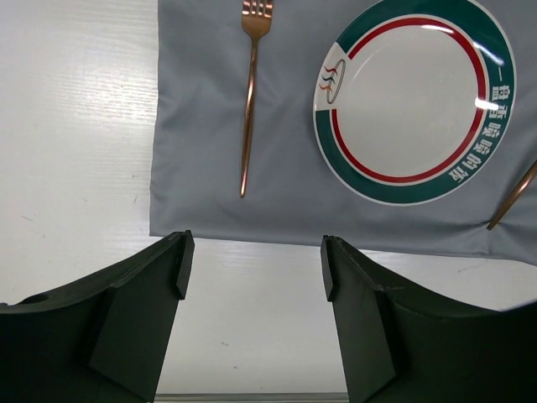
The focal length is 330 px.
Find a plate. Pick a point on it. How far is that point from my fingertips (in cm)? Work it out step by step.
Where the fingertips would meet: at (255, 241), depth: about 14.9 cm
Plate: at (393, 191), depth: about 34.9 cm
Forward = object depth - fingertip depth = 34.9 - 14.9 = 20.0 cm
Right of the fingertips: about 13.9 cm
Down from the fingertips: about -3.0 cm
Straight-line distance = sqrt(forward^2 + right^2 + down^2) = sqrt(20.0^2 + 13.9^2 + (-3.0)^2) = 24.5 cm
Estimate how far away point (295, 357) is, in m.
0.433
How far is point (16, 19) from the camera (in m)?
0.290
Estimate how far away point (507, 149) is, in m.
0.354
